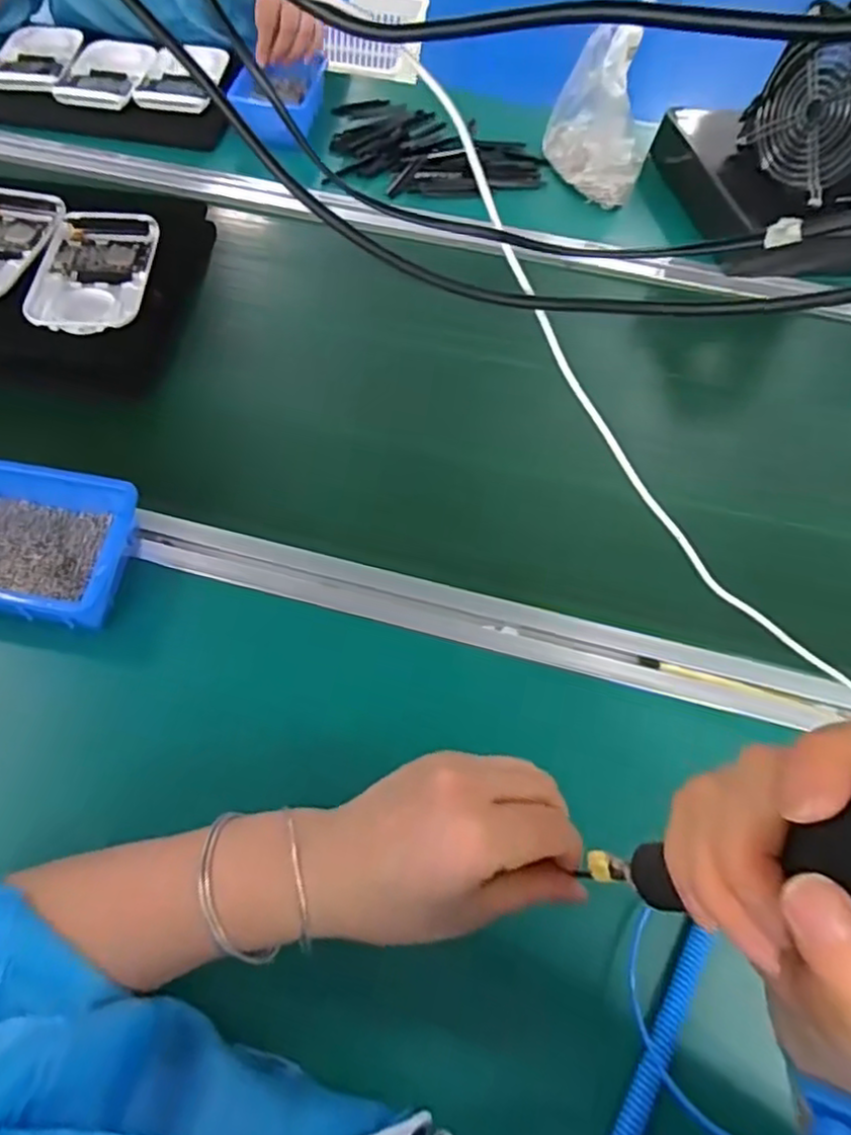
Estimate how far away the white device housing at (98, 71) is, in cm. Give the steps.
Edges: (53, 97), (156, 51)
Actual size ≈ 14.6 cm
Apparent size = √((156 - 53)² + (97 - 51)²) = 113 px
Focal length ≈ 670 px
Depth = focal length × actual size / apparent size = 670 × 14.6 / 113 = 86.6 cm
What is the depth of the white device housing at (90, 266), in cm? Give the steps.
Edges: (25, 319), (156, 222)
Actual size ≈ 14.8 cm
Apparent size = √((156 - 25)² + (319 - 222)²) = 163 px
Depth = focal length × actual size / apparent size = 670 × 14.8 / 163 = 60.8 cm
